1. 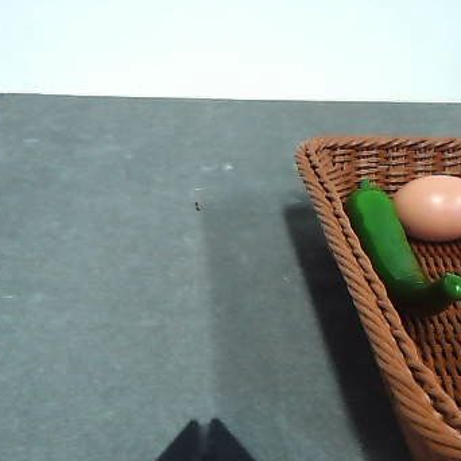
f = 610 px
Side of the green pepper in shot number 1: right.
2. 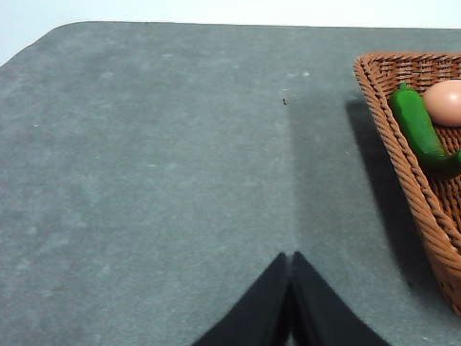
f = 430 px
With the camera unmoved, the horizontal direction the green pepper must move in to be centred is left.
